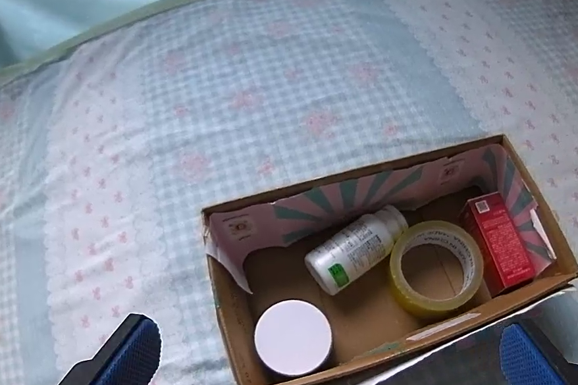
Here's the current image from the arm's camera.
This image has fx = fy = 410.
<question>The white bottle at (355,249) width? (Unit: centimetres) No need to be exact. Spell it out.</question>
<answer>Five centimetres.</answer>
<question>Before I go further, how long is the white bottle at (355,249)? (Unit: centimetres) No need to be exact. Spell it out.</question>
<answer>Eleven centimetres.</answer>
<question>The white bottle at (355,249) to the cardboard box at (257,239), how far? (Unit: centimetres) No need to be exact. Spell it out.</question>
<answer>Ten centimetres.</answer>
